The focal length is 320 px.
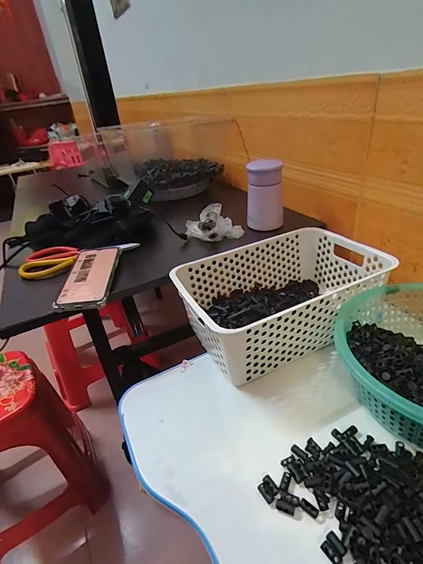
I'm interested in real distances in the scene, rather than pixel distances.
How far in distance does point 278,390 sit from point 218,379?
3.33 inches

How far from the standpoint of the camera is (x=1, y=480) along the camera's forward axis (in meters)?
1.08

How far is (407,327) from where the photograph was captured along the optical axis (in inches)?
18.71

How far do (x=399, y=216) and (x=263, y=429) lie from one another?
0.40 metres

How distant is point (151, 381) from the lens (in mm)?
473

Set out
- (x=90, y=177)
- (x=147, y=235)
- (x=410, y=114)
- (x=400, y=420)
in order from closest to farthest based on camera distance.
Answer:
(x=400, y=420), (x=410, y=114), (x=147, y=235), (x=90, y=177)

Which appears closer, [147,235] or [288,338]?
[288,338]

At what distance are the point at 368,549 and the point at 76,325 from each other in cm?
137.5

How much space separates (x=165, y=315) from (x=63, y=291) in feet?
3.72

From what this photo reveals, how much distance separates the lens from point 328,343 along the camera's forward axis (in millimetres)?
482

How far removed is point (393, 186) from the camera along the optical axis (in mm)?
514

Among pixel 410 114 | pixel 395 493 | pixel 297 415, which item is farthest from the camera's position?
pixel 410 114

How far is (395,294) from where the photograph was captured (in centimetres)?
47.0

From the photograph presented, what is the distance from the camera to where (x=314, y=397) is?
0.42 m

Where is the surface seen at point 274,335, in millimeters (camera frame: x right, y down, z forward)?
(82, 69, 416)

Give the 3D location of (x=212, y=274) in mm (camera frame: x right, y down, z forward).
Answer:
(2, -13, 562)

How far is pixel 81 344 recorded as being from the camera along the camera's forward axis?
1.52 m

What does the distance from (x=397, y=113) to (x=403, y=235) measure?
0.18m

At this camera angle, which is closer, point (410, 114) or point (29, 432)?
point (410, 114)

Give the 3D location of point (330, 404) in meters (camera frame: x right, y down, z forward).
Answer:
(0.151, 0.156, 0.407)

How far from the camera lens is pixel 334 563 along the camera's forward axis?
0.27 meters

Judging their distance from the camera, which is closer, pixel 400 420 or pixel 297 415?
pixel 400 420

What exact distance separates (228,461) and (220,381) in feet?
0.37
